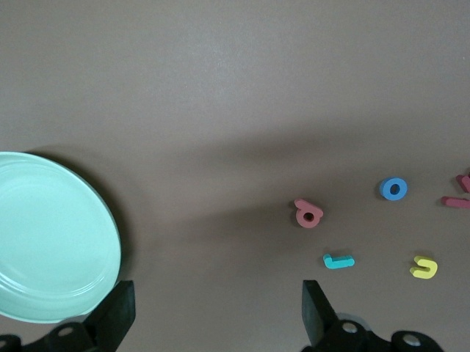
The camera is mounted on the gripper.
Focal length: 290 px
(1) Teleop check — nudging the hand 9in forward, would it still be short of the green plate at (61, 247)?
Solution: no
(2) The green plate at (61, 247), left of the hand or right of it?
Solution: left
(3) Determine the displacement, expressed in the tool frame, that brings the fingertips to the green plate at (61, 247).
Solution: 7.4in to the left, 1.1in down, 6.0in forward
